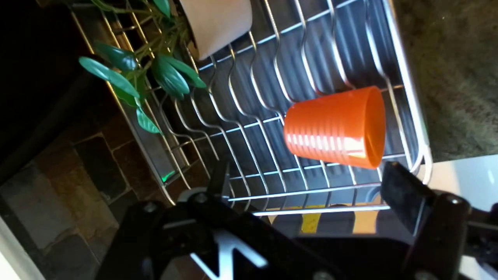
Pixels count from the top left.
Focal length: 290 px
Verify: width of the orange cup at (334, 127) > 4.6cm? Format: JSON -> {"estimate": true}
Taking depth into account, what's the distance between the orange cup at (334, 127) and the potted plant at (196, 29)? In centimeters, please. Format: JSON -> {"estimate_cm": 15.1}
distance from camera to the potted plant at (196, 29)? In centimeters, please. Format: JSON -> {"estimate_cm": 25.6}
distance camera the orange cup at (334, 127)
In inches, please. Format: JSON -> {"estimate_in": 9.8}
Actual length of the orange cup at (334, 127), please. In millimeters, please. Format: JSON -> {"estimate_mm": 96}
